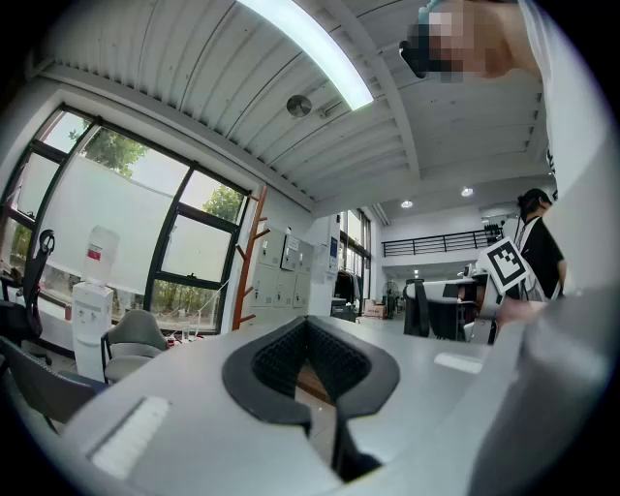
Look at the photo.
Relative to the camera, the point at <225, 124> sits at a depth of 1.37m.
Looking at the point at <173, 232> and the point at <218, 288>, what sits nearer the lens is the point at <173, 232>.
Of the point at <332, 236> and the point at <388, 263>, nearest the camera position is the point at <332, 236>.
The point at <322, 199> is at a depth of 2.91m.
